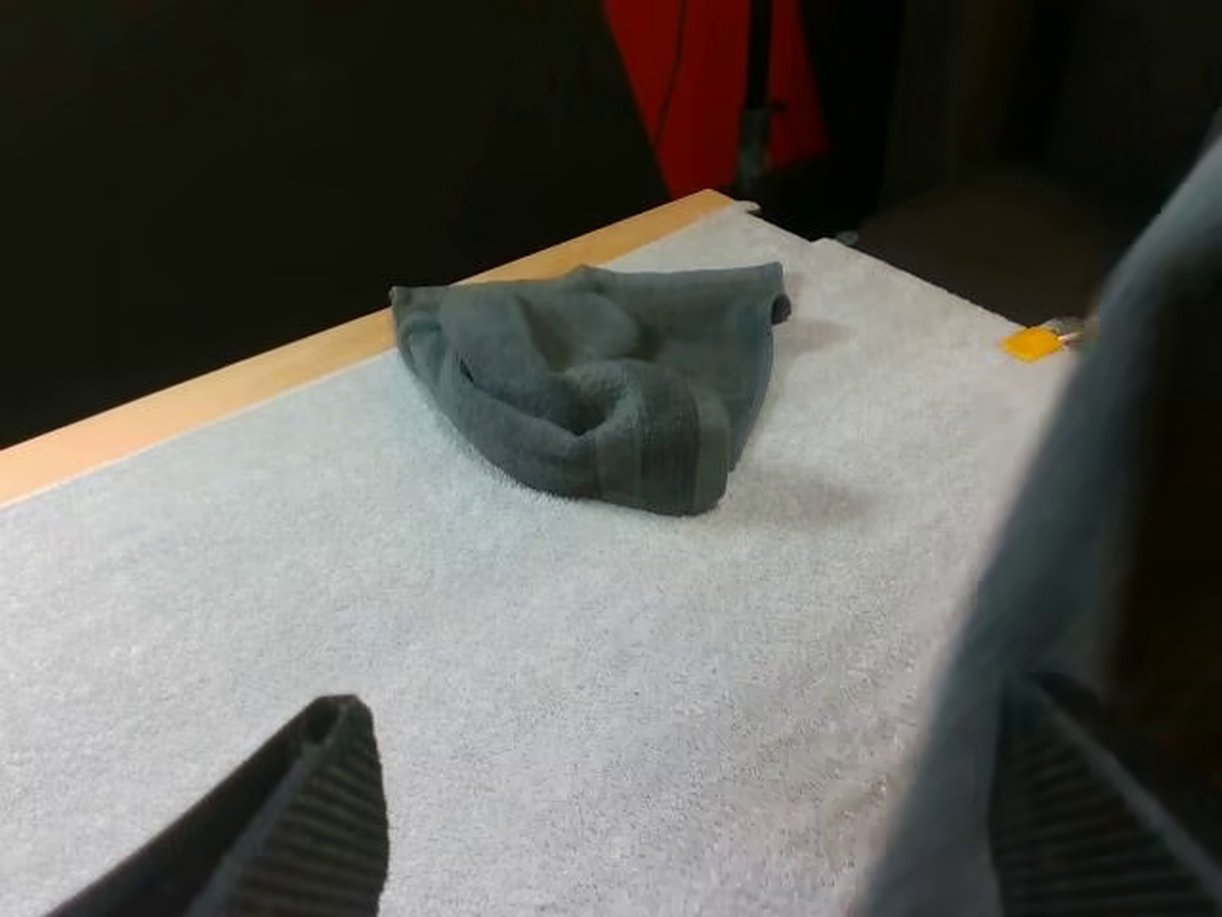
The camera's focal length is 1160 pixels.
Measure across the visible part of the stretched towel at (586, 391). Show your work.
True size ≈ 20.3 cm
Opposite edges: (432, 394), (764, 388)
Apparent size = √((764 − 432)² + (394 − 388)²) = 332 px
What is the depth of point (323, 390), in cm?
73.0
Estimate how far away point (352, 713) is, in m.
0.099
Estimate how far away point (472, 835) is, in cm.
47.4
